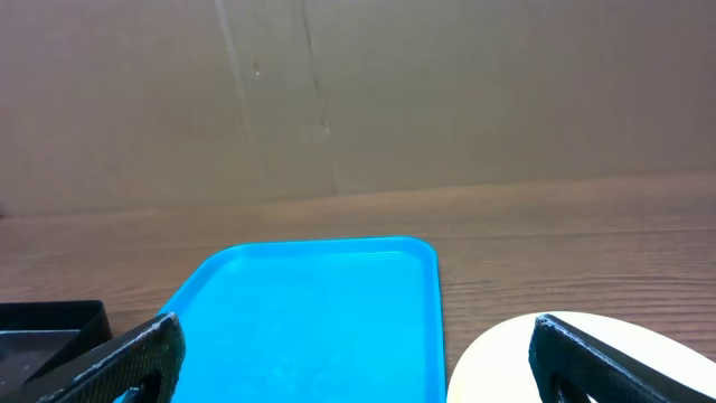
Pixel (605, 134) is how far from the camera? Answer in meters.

0.537

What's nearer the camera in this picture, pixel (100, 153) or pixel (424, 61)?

pixel (424, 61)

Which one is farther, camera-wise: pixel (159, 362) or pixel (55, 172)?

pixel (55, 172)

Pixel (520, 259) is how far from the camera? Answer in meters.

0.402

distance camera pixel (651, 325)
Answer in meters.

0.295

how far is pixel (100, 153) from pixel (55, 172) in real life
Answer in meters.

0.138

